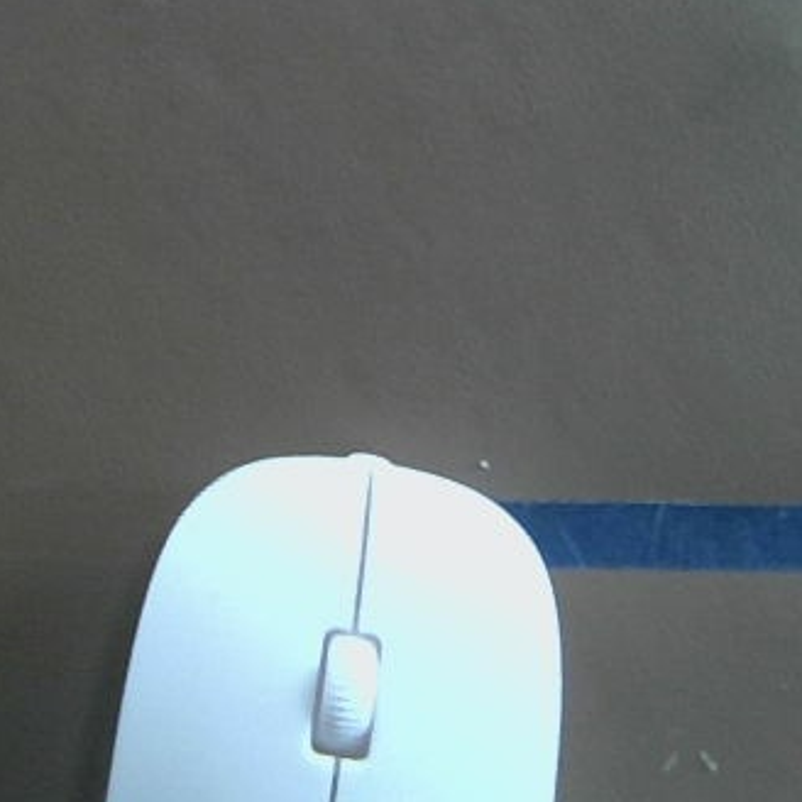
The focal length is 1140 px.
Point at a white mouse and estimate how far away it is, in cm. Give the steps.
Position in the image: (343, 663)
Edges: (135, 641), (558, 641)
Apparent span = 558 - 135 = 423 px
True span ≈ 5.3 cm
Depth = focal length * true span / apparent span = 1140 * 5.3 / 423 = 14.3 cm
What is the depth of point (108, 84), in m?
0.161
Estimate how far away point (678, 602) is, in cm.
16.3
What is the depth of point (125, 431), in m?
0.165
